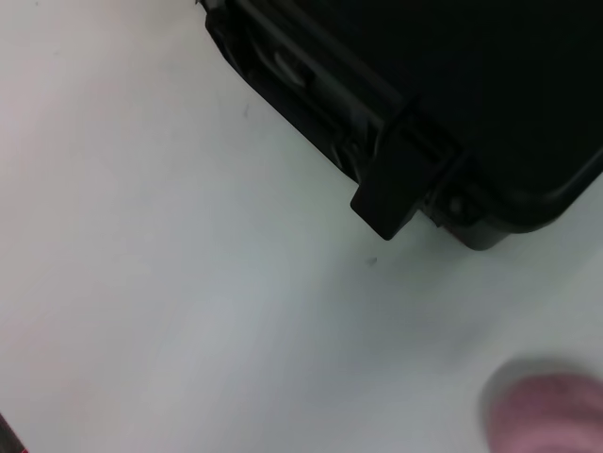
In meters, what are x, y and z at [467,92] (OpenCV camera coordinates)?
(0.066, -0.047, 0.213)

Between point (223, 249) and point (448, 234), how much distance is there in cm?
12.4

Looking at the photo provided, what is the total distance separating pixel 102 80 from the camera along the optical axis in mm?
370

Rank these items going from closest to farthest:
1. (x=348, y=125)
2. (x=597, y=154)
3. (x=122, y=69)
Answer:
(x=597, y=154)
(x=348, y=125)
(x=122, y=69)

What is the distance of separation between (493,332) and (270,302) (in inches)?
4.65

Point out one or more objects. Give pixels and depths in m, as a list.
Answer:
- peach (551,415): 0.265 m

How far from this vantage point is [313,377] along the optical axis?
0.31 meters

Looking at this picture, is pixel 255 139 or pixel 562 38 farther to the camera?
pixel 255 139

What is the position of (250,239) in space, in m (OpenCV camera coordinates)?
(-0.020, 0.010, 0.332)

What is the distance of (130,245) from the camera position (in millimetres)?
346

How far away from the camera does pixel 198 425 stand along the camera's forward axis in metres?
0.32

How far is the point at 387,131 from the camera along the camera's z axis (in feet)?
0.72

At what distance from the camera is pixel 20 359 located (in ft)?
1.13

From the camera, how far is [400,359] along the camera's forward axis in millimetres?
310

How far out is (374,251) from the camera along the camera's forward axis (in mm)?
320

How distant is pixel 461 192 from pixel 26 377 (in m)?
0.27

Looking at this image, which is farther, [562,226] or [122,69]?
[122,69]

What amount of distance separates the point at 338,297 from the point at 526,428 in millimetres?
108
